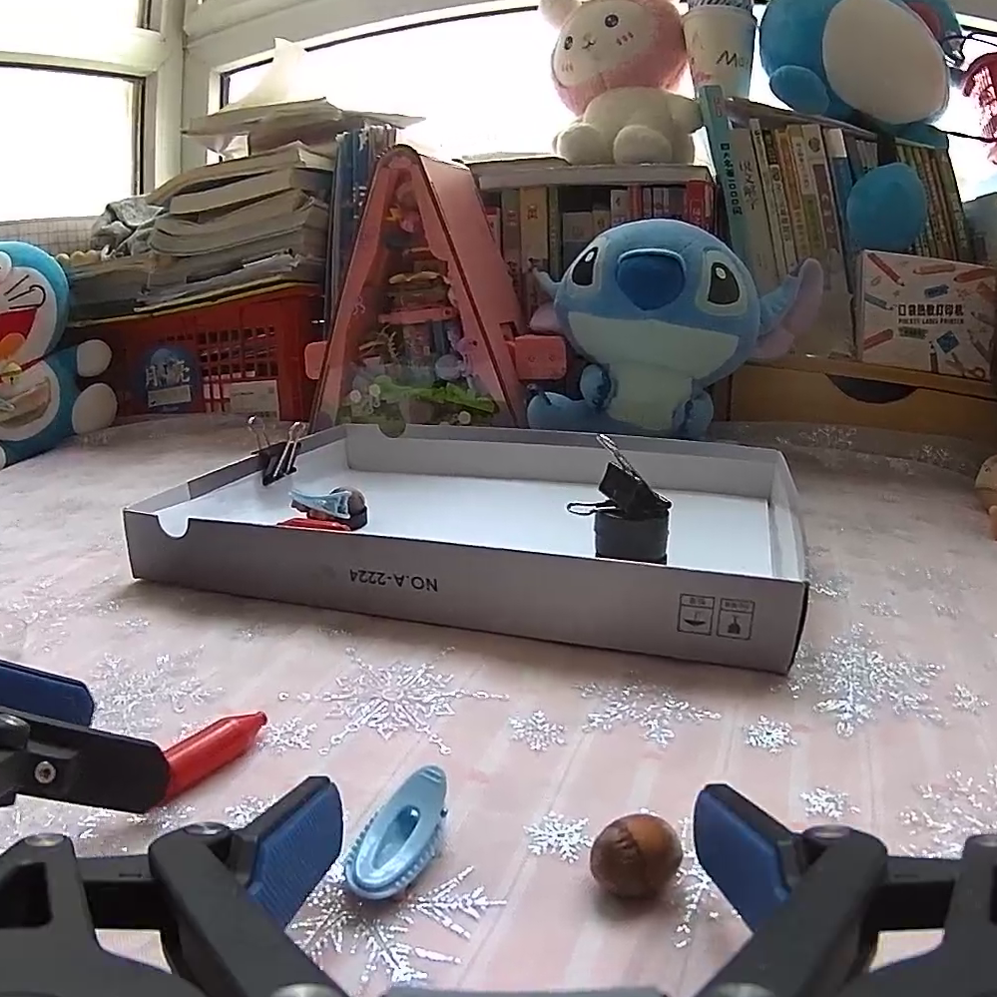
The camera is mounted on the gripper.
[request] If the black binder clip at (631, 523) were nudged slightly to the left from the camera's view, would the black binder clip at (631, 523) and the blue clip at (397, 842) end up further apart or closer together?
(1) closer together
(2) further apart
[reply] (1) closer together
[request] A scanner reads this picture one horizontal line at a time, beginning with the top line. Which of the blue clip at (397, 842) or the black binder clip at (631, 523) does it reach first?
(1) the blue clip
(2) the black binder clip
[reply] (2) the black binder clip
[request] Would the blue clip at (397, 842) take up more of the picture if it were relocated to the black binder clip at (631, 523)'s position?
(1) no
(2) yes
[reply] (1) no
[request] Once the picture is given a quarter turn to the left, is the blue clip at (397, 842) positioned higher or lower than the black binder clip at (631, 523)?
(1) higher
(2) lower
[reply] (2) lower
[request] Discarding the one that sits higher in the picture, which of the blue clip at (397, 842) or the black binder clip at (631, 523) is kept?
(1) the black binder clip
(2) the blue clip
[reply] (2) the blue clip
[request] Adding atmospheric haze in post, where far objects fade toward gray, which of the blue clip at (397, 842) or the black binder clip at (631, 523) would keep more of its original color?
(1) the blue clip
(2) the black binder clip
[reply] (1) the blue clip
